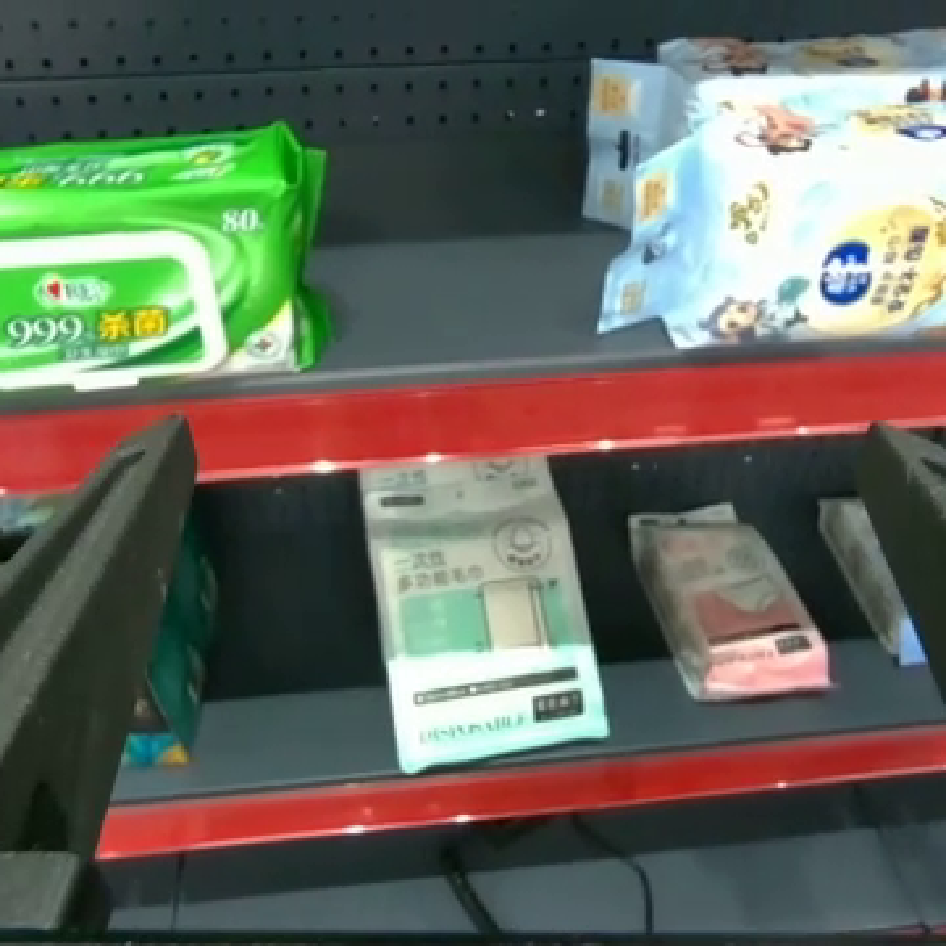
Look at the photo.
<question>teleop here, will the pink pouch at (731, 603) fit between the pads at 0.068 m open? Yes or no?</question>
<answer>No.</answer>
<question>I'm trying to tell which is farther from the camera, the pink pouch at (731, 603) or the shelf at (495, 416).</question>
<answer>The pink pouch lies farther out.</answer>
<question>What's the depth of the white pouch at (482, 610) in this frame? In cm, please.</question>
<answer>That's 71.0 cm.</answer>
